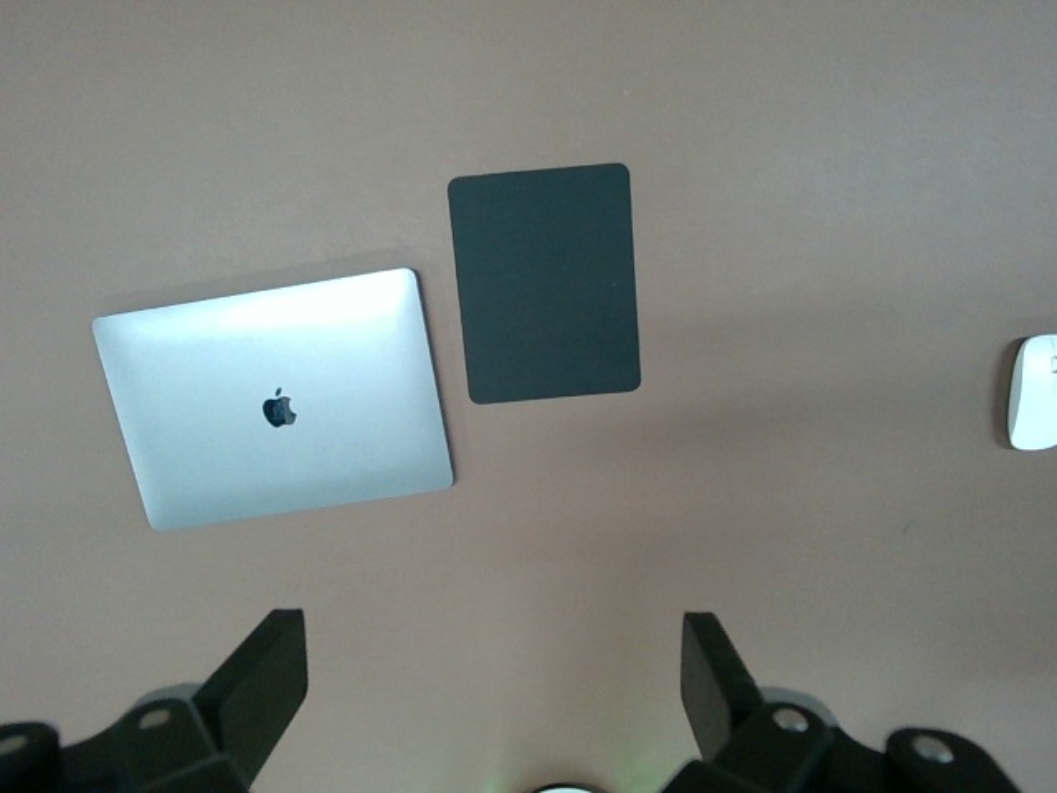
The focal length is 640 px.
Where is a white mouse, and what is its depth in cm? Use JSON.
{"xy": [1033, 389], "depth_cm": 60.0}
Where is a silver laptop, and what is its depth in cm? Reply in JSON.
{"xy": [276, 400], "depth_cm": 60.3}
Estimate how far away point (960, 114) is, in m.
0.572
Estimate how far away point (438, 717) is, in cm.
68.3
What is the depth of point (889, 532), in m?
0.650
